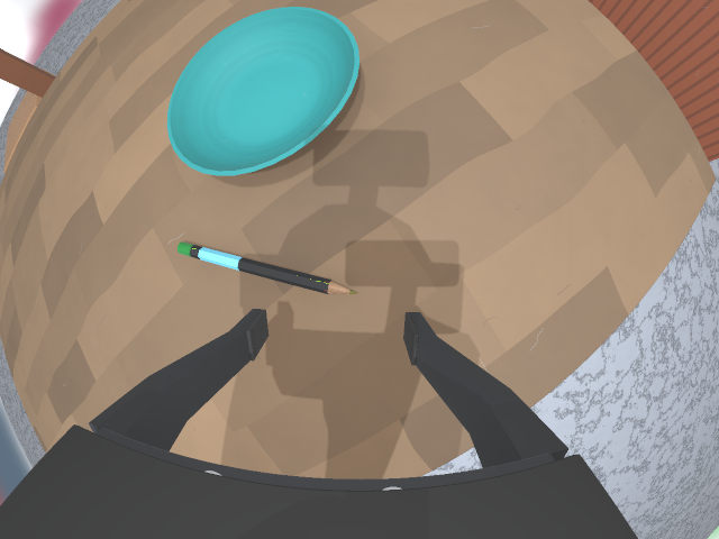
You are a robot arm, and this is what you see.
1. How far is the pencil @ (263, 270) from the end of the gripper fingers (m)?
0.059 metres
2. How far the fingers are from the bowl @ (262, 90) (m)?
0.170 metres
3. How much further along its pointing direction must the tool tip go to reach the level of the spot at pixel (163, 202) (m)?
0.065 metres
